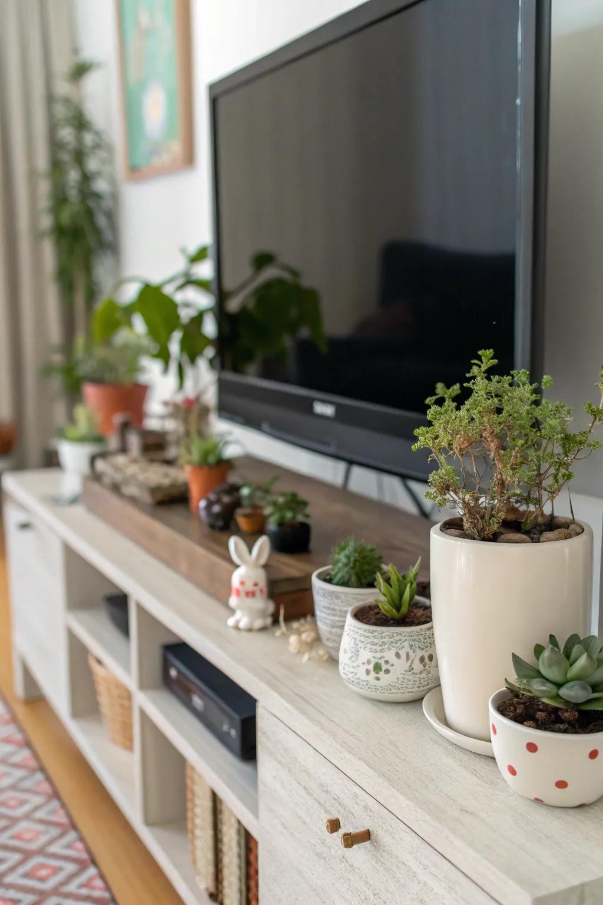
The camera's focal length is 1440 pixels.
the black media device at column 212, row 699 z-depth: 2.0 meters
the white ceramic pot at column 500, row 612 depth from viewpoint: 1.5 meters
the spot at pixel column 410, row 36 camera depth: 1.9 meters
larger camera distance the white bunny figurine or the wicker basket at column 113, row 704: the wicker basket
